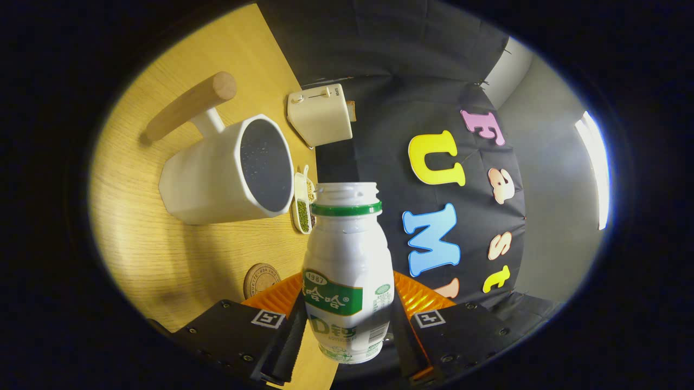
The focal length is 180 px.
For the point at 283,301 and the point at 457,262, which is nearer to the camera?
the point at 283,301

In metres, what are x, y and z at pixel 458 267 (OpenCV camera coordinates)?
(0.537, 0.373, 0.701)

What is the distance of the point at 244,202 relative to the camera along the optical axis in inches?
3.53

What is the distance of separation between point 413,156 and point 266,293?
0.767 meters

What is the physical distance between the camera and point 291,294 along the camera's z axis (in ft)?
0.321

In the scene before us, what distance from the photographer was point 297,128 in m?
0.418

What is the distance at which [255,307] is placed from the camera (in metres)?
0.075

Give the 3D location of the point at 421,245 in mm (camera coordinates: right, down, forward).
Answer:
(313, 216, 712)

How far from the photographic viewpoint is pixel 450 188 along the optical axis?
709mm

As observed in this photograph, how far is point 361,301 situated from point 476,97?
1282 mm

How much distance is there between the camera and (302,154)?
527 mm

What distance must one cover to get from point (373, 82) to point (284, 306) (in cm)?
103.1

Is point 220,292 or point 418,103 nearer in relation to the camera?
point 220,292

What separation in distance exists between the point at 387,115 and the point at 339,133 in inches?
15.51

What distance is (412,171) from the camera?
0.717 m

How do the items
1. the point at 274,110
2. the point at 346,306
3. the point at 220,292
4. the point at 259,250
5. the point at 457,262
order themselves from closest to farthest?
the point at 346,306 → the point at 220,292 → the point at 259,250 → the point at 274,110 → the point at 457,262

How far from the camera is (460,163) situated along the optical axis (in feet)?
2.320
